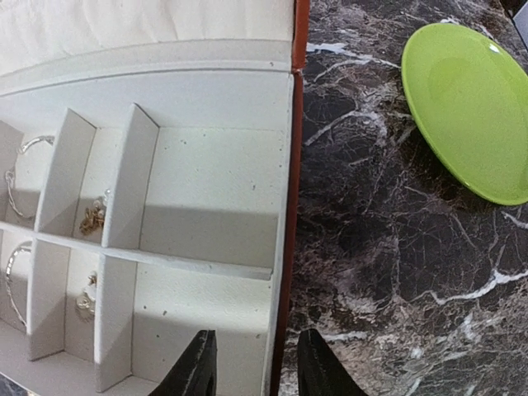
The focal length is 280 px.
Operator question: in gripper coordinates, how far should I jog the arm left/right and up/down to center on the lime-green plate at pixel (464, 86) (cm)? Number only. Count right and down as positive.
[15.7, -9.4]
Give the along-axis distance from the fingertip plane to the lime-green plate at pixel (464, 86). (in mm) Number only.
122
